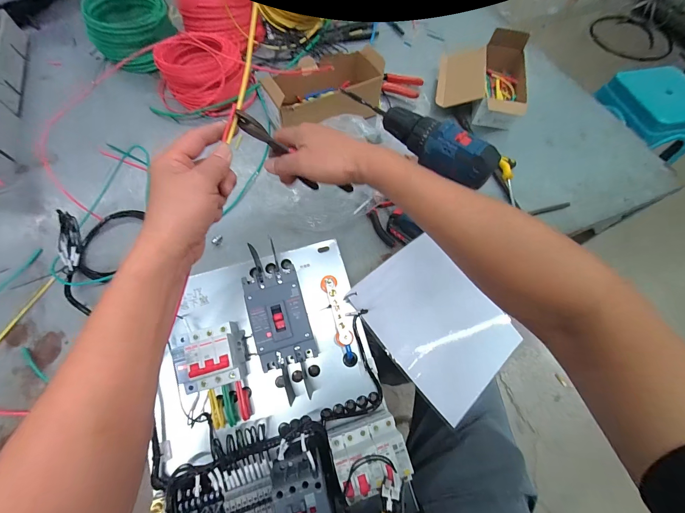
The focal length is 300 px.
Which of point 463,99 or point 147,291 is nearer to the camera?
point 147,291

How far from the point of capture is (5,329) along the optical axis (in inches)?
18.08

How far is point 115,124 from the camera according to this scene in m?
0.648

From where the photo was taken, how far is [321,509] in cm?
32.4

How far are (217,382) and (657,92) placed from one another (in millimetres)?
1553

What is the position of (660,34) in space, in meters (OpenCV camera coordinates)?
(1.844, -1.287, 1.739)

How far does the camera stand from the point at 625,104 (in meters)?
1.066

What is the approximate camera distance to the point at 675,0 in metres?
1.685

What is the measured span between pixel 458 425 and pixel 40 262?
758mm

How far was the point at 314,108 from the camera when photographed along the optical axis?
56.2cm

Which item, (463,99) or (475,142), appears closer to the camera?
(475,142)

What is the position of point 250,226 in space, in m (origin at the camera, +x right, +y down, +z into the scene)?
(-0.168, -0.054, 0.544)

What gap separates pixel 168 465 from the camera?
0.396 m

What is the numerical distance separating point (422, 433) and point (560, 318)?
14.72 inches

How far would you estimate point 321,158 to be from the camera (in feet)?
1.068

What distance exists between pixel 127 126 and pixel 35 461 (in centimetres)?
69.8

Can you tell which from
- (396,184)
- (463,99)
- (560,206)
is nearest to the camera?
(396,184)

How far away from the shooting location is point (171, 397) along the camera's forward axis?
438mm

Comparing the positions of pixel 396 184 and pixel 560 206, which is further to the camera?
pixel 560 206

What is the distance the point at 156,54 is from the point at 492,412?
0.960m

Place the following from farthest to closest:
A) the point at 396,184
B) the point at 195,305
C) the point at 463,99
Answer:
the point at 463,99 > the point at 195,305 > the point at 396,184

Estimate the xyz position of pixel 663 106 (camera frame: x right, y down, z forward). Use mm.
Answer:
(1074, -503, 1004)

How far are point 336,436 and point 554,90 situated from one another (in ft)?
2.870
